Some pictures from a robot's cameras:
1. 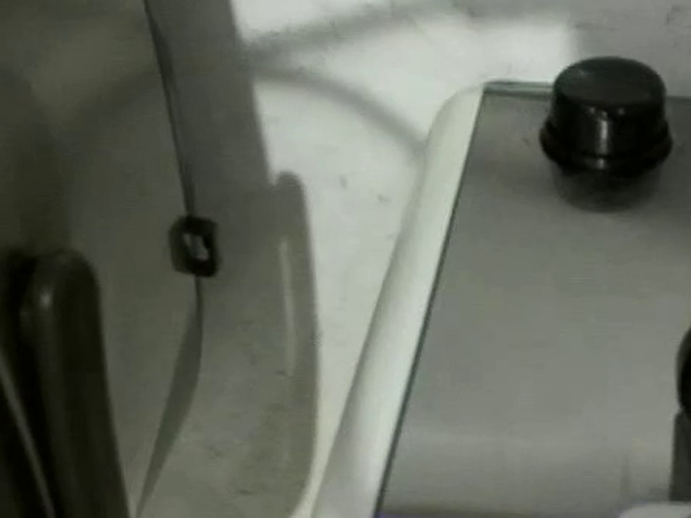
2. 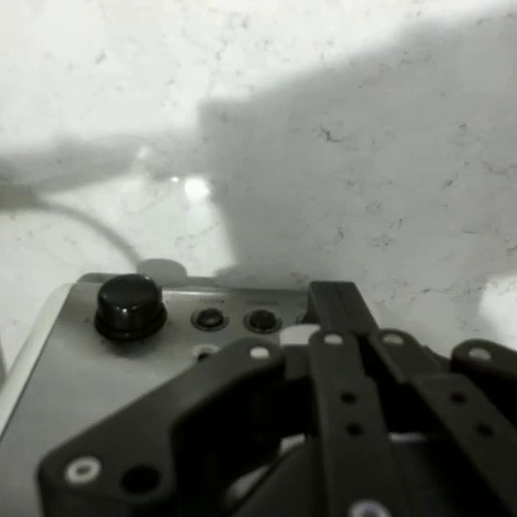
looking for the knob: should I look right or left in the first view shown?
Right
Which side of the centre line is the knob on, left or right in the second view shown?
Left
